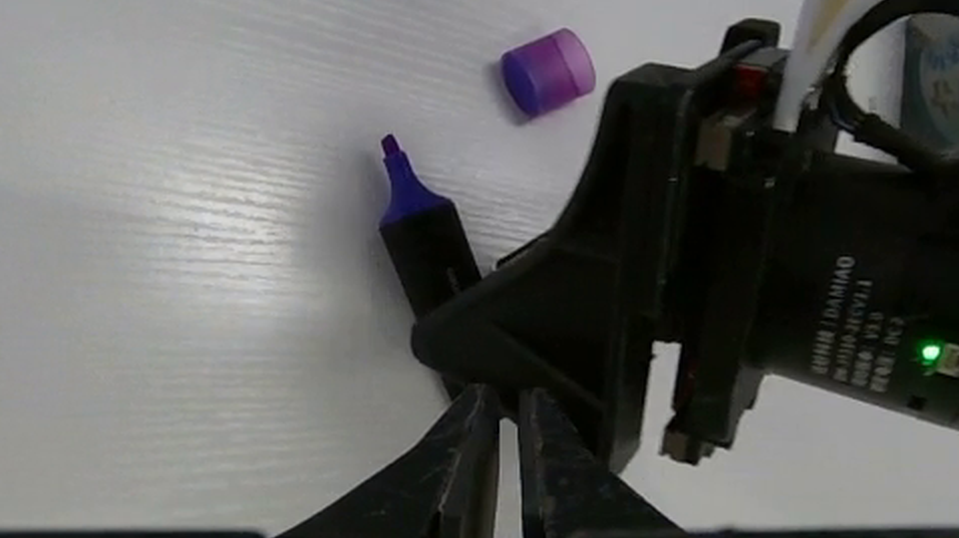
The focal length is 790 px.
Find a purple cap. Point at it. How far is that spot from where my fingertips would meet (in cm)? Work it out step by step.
Where the fingertips would meet: pixel (506, 400), depth ≈ 14.9 cm
Purple cap: pixel (546, 73), depth ≈ 28.6 cm
Ahead = object depth − fingertip depth = 28.6 − 14.9 = 13.7 cm
Right of the fingertips ≈ 0.9 cm
Down from the fingertips ≈ -10.4 cm
Distance = √(ahead² + right² + down²) = √(13.7² + 0.9² + (-10.4)²) = 17.2 cm
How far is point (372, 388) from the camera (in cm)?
24.6
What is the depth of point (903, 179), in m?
0.164
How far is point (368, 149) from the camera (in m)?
0.258
